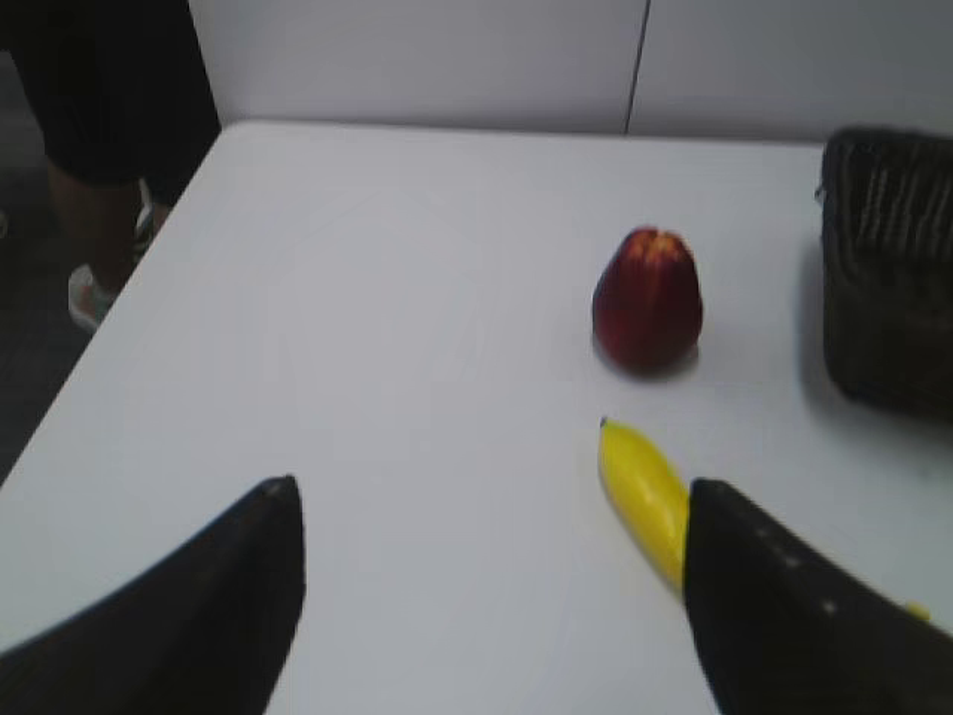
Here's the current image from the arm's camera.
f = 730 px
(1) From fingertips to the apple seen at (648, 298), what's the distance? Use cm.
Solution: 34.0 centimetres.
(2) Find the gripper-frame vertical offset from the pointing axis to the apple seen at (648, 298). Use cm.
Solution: Down: 6.3 centimetres.
